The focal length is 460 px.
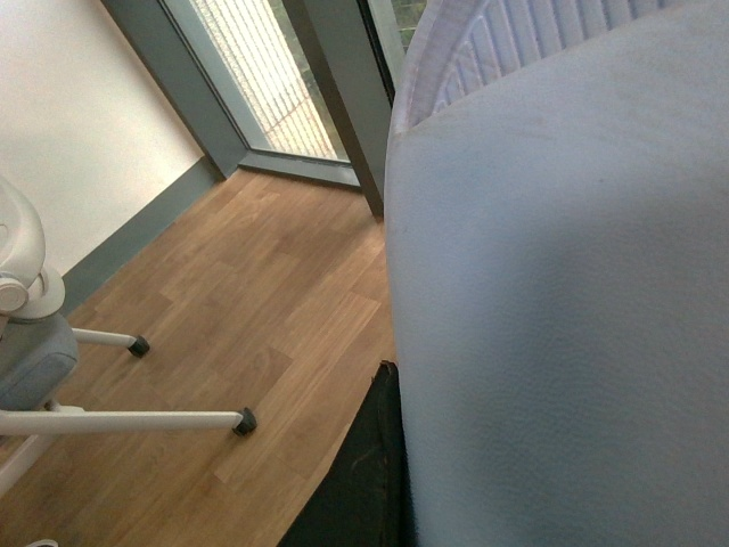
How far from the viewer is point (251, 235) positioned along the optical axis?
1372 mm

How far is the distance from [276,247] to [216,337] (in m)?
0.31

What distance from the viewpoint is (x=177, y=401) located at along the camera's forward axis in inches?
40.16

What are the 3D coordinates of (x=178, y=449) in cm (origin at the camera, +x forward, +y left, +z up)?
(93.6, 38.5, -35.1)

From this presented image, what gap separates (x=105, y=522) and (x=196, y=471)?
0.20 metres

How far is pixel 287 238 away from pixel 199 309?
0.31 m

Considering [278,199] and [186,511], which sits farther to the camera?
[278,199]

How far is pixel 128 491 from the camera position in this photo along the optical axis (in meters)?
0.91

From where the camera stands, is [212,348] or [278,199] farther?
[278,199]

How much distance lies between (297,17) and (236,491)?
895mm

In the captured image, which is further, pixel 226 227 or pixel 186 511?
pixel 226 227

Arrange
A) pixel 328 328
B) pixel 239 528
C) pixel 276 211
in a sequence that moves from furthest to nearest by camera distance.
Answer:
pixel 276 211
pixel 328 328
pixel 239 528

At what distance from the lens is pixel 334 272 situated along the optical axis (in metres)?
1.14

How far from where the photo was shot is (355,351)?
3.137ft

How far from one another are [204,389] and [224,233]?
1.866 feet

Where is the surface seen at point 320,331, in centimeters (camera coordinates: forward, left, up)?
(102.5, 9.7, -11.4)

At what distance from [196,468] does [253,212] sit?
817 millimetres

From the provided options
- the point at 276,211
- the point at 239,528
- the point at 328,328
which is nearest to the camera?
the point at 239,528

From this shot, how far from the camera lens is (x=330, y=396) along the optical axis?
2.959 ft

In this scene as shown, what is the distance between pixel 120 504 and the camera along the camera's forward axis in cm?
89.7

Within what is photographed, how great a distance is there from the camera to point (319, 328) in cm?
103.1

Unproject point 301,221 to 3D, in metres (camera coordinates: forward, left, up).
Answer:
(1.337, 0.183, 0.172)

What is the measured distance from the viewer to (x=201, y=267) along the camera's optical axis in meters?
1.34
